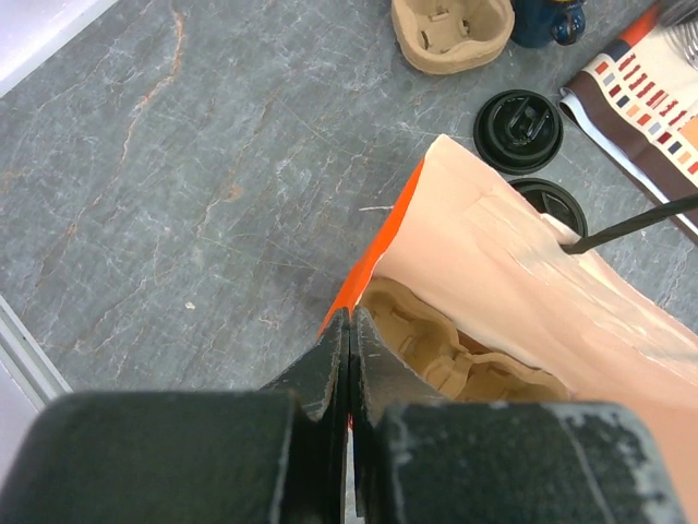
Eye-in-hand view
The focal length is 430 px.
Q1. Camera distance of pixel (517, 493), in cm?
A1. Pixel (517, 493) sits about 2.9 centimetres away.

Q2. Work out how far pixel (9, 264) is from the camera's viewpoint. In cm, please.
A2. About 45.7 centimetres from the camera.

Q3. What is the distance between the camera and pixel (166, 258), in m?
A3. It's about 0.448 metres away.

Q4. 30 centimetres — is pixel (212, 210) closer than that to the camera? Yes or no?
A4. no

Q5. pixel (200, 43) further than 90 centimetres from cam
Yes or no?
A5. no

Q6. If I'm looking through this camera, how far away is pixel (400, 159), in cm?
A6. 44.6 centimetres from the camera.

